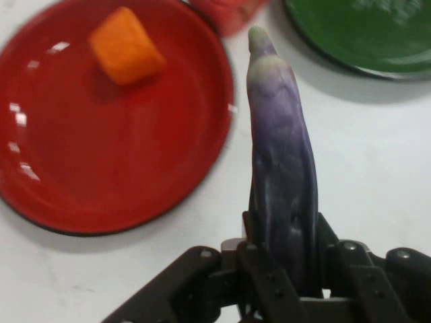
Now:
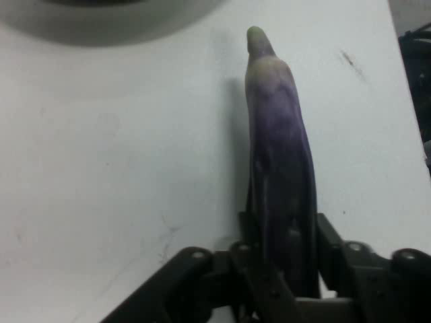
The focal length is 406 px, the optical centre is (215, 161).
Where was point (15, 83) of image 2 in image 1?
[311, 116]
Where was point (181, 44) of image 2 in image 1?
[417, 99]
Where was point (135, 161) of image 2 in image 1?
[385, 171]
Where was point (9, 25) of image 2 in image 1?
[308, 81]
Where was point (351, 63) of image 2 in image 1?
out of view
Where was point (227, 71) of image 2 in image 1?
out of view
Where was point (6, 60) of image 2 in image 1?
[305, 102]
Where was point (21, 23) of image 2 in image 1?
[315, 80]
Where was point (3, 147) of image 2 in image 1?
hidden
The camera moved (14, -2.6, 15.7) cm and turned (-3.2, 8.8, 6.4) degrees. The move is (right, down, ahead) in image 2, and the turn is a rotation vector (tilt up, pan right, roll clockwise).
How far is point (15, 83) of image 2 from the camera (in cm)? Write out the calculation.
Match in image 1: (311, 116)
Lens distortion: small
Corrected for the turn = (311, 116) rotated by (3.2, -8.8, -6.4) degrees = (241, 87)
Parallax in x = 241 − 15 = 226 px
Pixels from centre = 241 − 215 = 26 px
Depth = (focal length × move right − pixels from centre × move ahead) / parallax = (406 × 14 − 26 × 15.7) / 226 = (5684 − 408.2) / 226 = 5275.8 / 226 = 23.3 cm
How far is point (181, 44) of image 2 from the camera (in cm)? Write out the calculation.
Match in image 1: (417, 99)
Lens distortion: small
Corrected for the turn = (417, 99) rotated by (3.2, -8.8, -6.4) degrees = (337, 62)
Parallax in x = 337 − 181 = 156 px
Pixels from centre = 337 − 215 = 122 px
Depth = (focal length × move right − pixels from centre × move ahead) / parallax = (406 × 14 − 122 × 15.7) / 156 = (5684 − 1915.4) / 156 = 3768.6 / 156 = 24.2 cm
